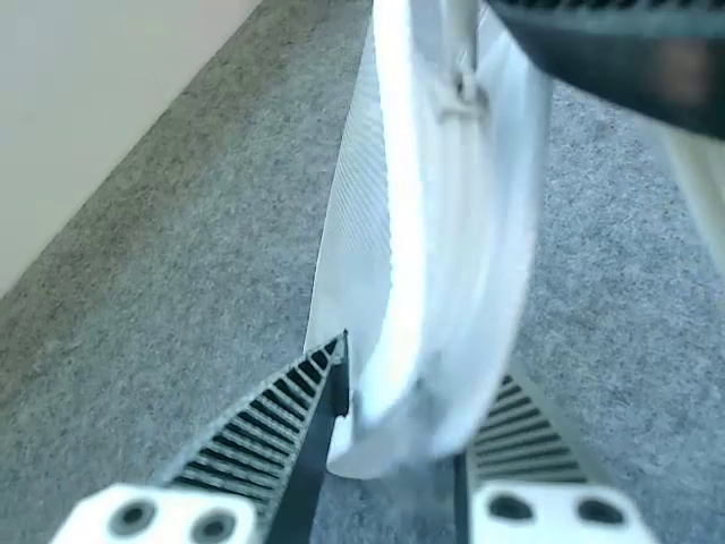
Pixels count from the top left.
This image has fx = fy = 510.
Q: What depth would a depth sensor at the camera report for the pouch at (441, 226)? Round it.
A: Close to 9 cm.
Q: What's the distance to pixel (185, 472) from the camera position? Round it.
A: It's about 9 cm away.
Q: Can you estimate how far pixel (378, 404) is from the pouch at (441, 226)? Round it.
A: The distance is about 4 cm.
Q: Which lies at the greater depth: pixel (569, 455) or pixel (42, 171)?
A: Pixel (42, 171) is more distant.
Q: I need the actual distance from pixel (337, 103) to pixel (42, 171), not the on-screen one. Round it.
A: Around 24 cm.
